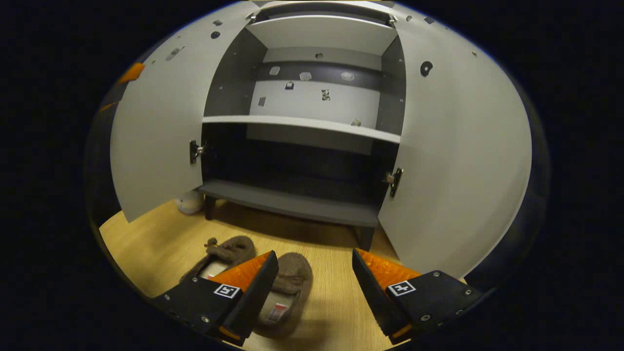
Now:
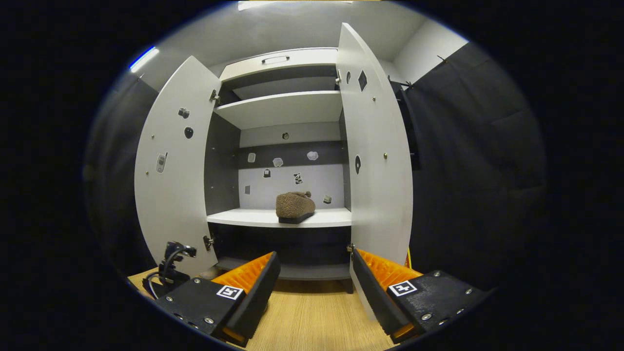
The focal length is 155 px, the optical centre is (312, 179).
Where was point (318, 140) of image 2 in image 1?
[357, 65]
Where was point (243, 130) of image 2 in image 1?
[271, 49]
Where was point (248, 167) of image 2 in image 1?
[268, 80]
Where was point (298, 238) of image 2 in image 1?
[311, 164]
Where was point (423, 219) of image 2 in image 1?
hidden
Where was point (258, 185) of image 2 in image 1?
[276, 97]
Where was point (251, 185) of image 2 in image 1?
[267, 97]
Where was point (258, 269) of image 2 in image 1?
on the gripper
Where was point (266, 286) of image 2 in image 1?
on the gripper
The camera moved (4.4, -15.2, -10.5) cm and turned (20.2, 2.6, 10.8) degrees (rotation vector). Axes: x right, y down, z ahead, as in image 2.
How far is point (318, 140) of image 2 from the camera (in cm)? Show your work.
In image 1: (357, 65)
Lens distortion: too large to triangulate
Depth by eye ~ 72.8 cm
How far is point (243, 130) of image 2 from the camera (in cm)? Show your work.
In image 1: (271, 49)
Lens distortion: too large to triangulate
Depth by eye ~ 72.9 cm
